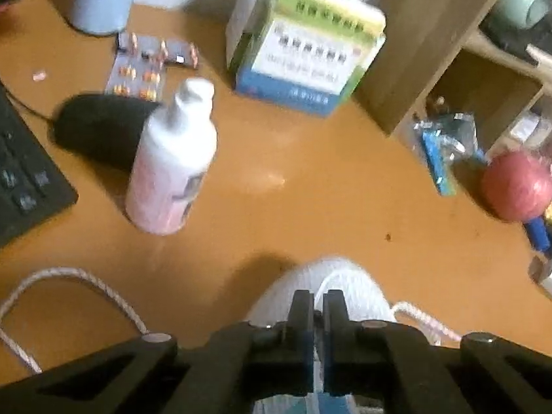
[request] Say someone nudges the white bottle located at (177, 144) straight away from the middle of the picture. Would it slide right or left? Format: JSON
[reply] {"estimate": "left"}
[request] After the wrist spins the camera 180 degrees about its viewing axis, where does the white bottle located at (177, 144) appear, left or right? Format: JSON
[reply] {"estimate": "right"}
